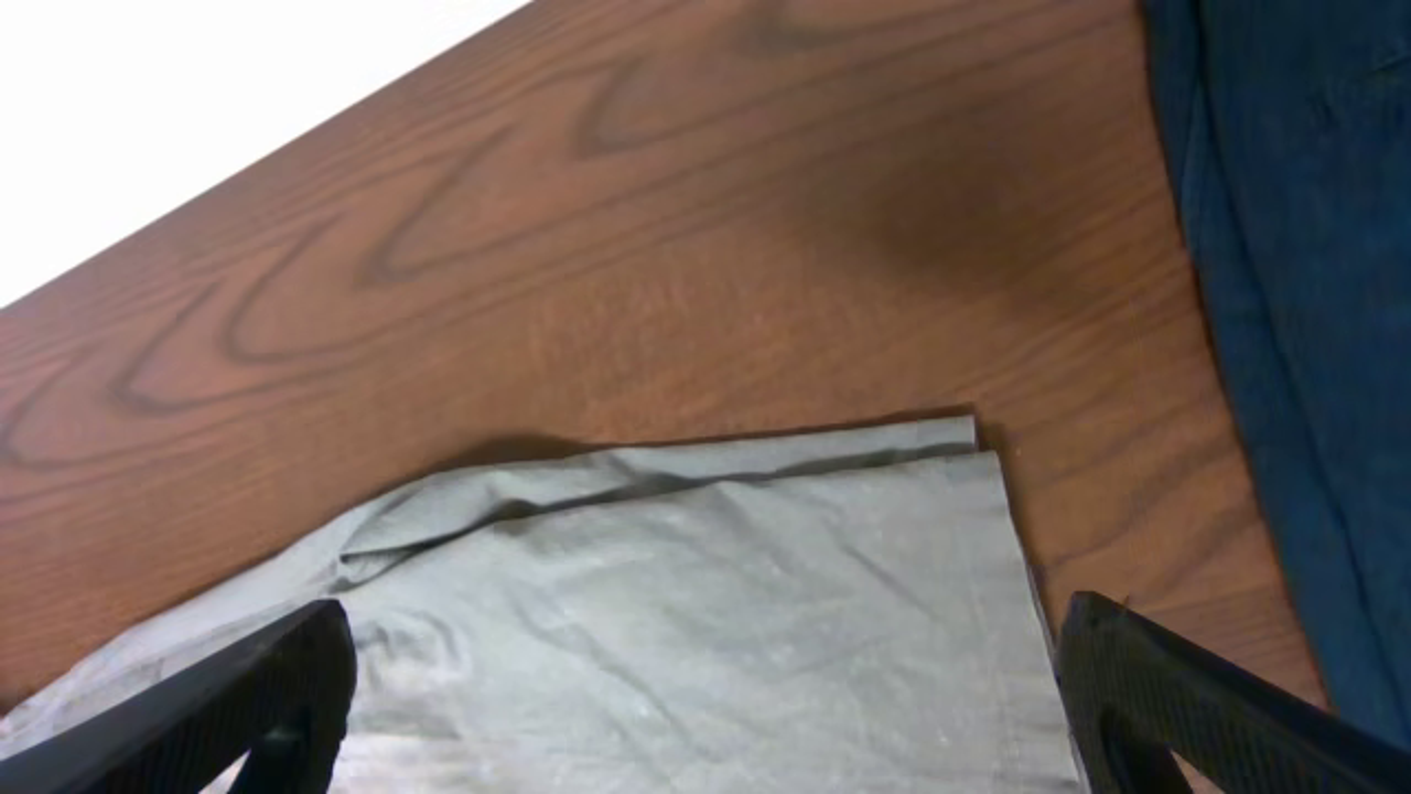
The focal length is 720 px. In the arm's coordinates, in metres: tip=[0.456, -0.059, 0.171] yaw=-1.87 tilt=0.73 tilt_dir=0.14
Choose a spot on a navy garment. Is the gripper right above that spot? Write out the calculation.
Navy garment: pixel (1282, 76)
Spot straight below the gripper: (874, 593)
Offset right in the image ≈ 0.142 m
Offset up in the image ≈ 0.168 m
Image right, in the arm's axes = (cos(yaw), sin(yaw)) = (cos(-1.87), sin(-1.87)) = (-0.295, -0.956)
Image up, in the arm's axes = (-sin(yaw), cos(yaw)) = (0.956, -0.295)
Move = offset right × image right + offset up × image up = 0.142 × (-0.295, -0.956) + 0.168 × (0.956, -0.295) = (0.119, -0.185) m
Target = tip + move = (0.456, -0.059) + (0.119, -0.185) = (0.575, -0.244) m
Length of the move = √(0.119² + (-0.185)²) = 0.220 m
Lined up (within 0.02 m)? 0.220 ≥ 0.02, so no
